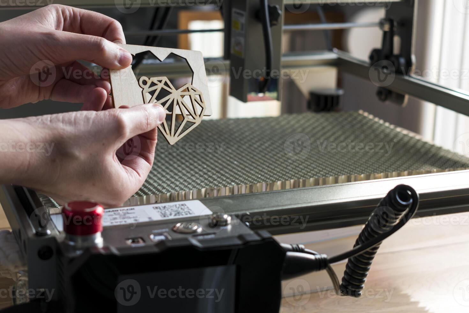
Q: Please tell me the depth of the black cable near <366, 242> as seen from the camera. Answer in centimetres.
A: 56.3 cm
Q: Could you tell me how long the printed label near <146, 214> is in the real world in centimetres?
A: 11.4 cm
Q: What's the minimum gripper opening that fits around the cable connector near <302, 264> in centimetres?
A: 1.5 cm
Q: How far back from the lens is the cable connector near <302, 264> in centimetres?
A: 54.2 cm
